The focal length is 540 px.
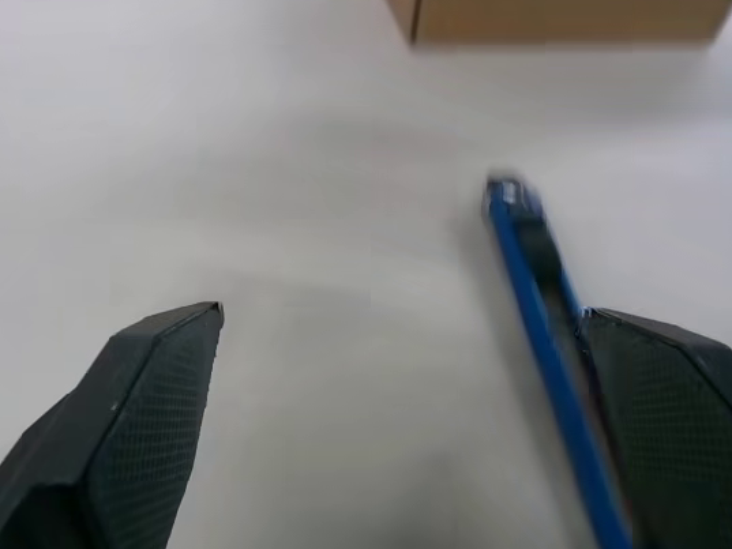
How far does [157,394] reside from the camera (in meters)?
0.070

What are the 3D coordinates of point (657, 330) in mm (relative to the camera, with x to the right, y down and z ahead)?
(44, 8, 80)

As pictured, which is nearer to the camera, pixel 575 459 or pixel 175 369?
pixel 175 369

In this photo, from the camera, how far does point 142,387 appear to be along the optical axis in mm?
66

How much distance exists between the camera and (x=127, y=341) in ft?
0.246

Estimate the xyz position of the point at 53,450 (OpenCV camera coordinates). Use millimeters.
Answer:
(-34, 19, 58)

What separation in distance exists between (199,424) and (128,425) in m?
0.027

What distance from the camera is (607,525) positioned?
0.335 ft

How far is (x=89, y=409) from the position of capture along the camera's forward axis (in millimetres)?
62

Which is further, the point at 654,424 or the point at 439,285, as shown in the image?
the point at 439,285

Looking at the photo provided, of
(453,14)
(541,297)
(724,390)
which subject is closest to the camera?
(724,390)

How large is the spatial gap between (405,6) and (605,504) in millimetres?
204

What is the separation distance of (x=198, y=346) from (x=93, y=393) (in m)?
0.025

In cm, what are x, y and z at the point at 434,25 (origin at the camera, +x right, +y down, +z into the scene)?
(2.8, -10.4, 22.3)

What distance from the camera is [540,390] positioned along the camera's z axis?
0.127m

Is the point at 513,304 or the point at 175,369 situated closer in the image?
the point at 175,369

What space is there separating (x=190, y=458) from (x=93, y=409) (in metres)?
0.026

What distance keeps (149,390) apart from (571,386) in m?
0.091

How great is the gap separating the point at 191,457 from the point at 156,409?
0.063 feet

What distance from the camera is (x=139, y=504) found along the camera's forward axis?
65 millimetres

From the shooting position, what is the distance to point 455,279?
147mm

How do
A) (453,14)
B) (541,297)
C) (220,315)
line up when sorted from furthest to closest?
(453,14)
(541,297)
(220,315)

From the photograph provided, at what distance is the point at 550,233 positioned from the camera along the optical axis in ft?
0.493
